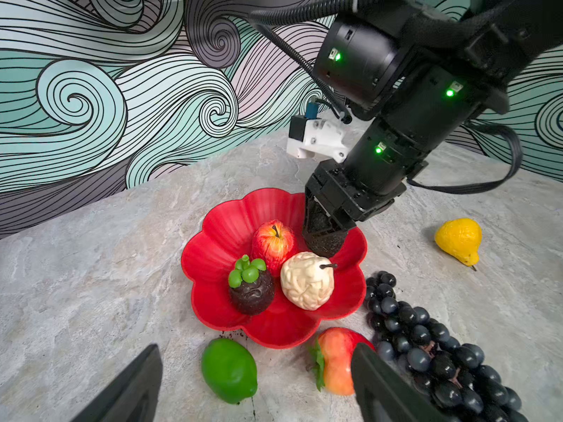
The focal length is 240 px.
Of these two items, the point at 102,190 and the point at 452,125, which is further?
the point at 102,190

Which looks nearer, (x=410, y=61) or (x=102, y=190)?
(x=410, y=61)

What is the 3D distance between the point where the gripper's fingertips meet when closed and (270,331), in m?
0.20

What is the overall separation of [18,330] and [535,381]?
2.081 feet

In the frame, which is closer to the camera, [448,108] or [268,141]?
[448,108]

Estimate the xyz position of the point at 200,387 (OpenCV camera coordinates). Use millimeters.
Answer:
(-92, 187, 254)

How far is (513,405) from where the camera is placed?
0.23 metres

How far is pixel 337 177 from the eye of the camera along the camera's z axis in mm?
248

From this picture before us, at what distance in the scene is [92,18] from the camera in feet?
1.28

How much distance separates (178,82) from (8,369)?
546mm

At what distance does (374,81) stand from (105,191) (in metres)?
0.59

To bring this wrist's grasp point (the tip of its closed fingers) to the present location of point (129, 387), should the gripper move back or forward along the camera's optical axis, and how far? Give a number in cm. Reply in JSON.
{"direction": "back", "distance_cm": 2.9}

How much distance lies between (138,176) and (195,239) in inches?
13.08

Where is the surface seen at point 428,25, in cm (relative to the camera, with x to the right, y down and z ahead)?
(9.6, -11.5, 17.2)

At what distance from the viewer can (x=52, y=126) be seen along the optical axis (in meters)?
0.42

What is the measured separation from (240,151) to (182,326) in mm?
443

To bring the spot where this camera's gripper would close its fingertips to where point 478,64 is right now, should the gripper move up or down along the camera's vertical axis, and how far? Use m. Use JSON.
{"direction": "up", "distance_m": 0.137}

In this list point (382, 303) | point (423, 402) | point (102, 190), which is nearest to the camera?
point (423, 402)

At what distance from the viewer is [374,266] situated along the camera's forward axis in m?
0.37

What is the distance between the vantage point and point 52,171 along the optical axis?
44.6cm

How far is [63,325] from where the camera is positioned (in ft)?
0.98

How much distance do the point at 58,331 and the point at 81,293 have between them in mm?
55

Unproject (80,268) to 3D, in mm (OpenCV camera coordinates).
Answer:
(-346, 92, 369)

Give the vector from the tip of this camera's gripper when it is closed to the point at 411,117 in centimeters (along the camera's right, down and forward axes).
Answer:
(11.3, -12.2, 11.0)

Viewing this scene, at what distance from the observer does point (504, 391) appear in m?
0.23

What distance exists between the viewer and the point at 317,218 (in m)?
0.29

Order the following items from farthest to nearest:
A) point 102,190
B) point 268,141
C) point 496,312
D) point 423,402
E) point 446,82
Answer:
point 268,141, point 102,190, point 496,312, point 446,82, point 423,402
